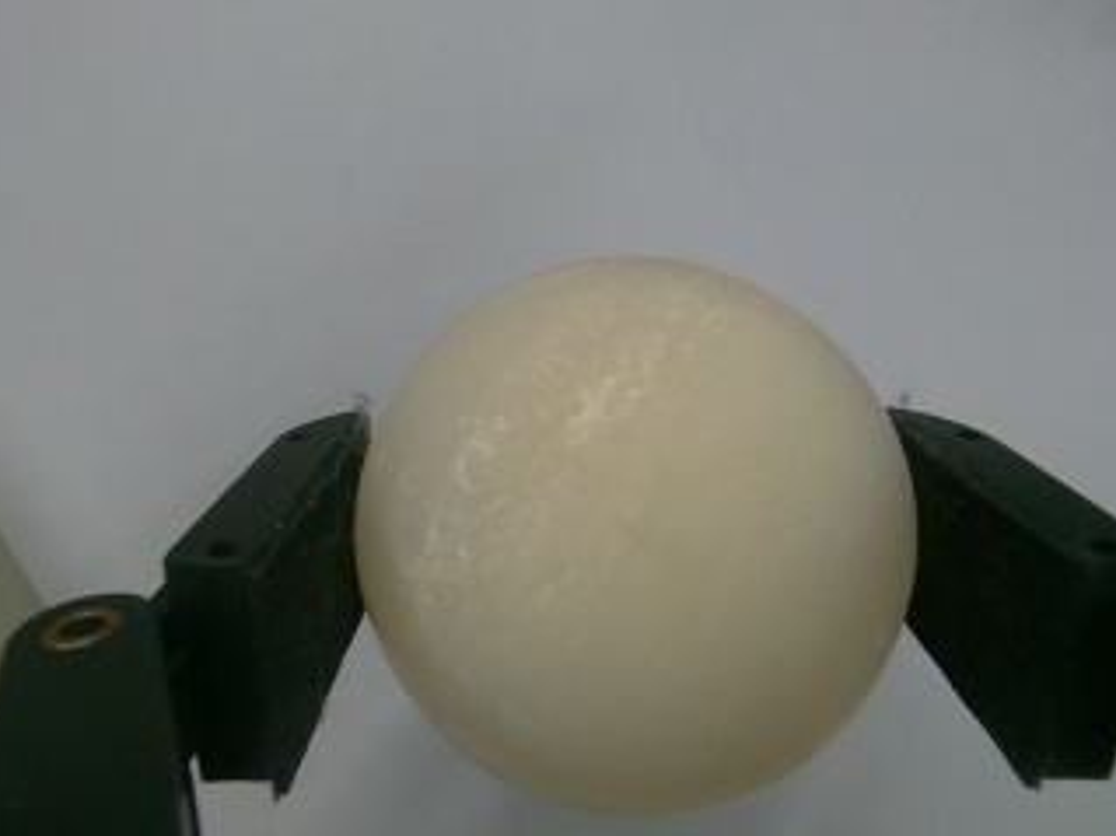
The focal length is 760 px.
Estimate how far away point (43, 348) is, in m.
0.209
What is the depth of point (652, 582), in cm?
7.4
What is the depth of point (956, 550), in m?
0.082
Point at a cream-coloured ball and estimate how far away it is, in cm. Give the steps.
Position in the image: (634, 519)
Endpoints: (358, 535), (914, 535)
Apparent size = 914 - 358 = 556 px
True size ≈ 6.0 cm
Distance from the camera = focal length · true size / apparent size = 760 · 6.0 / 556 = 8.2 cm
